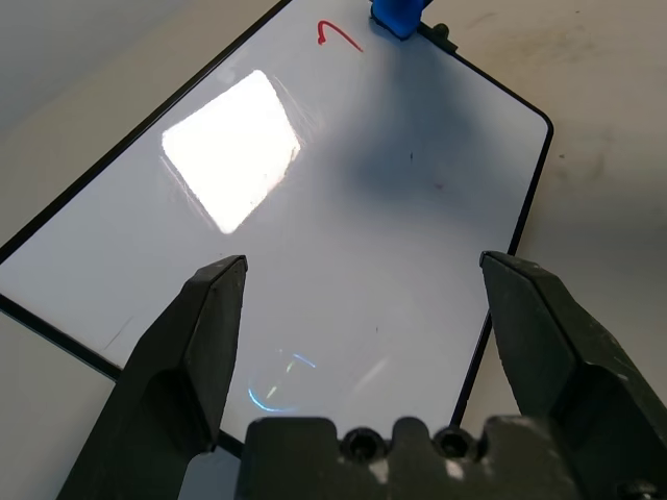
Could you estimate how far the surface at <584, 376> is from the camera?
7.8 cm

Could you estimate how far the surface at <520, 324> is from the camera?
10.2 cm

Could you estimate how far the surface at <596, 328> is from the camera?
8.5 cm

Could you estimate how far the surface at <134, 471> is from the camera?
7.0 cm

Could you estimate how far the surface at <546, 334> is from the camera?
9.0 cm

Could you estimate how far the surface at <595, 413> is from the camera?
7.8 cm

